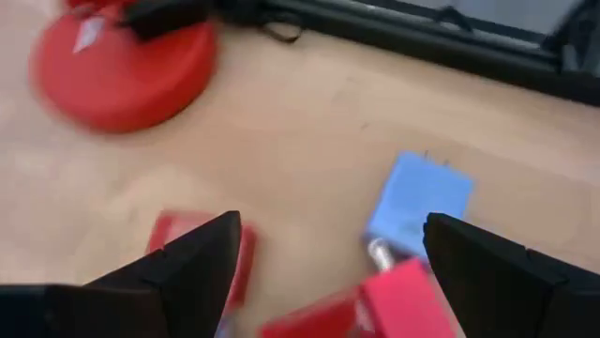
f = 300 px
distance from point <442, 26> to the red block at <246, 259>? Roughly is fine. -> Just about 23 cm.
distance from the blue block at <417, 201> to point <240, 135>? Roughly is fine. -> Just about 13 cm.
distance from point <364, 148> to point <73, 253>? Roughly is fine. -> Just about 21 cm.
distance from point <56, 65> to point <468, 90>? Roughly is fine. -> Just about 33 cm.
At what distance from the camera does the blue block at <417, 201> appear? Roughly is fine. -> Around 17 cm.
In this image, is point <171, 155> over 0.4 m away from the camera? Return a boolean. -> false
